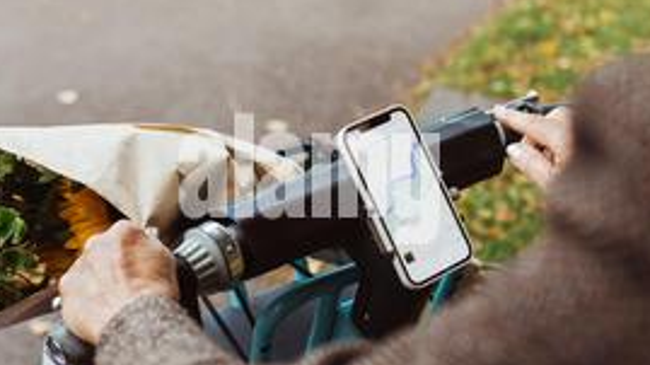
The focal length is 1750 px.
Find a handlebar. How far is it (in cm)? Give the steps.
Pixel: (325, 230)
Endpoints: (49, 346), (547, 109)
Apparent size = sqrt((547 - 49)^2 + (346 - 109)^2) = 552 px
Actual size: about 46.9 cm
Depth = focal length * actual size / apparent size = 1750 * 46.9 / 552 = 148.7 cm
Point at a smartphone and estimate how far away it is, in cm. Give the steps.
Pixel: (404, 197)
Endpoints: (368, 117), (440, 276)
Apparent size = sqrt((440 - 368)^2 + (276 - 117)^2) = 175 px
Actual size: about 14.9 cm
Depth = focal length * actual size / apparent size = 1750 * 14.9 / 175 = 149.0 cm
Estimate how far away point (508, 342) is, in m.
1.126
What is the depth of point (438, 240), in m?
1.505
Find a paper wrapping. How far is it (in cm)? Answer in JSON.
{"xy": [136, 177], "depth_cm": 151.8}
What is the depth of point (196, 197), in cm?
155.7
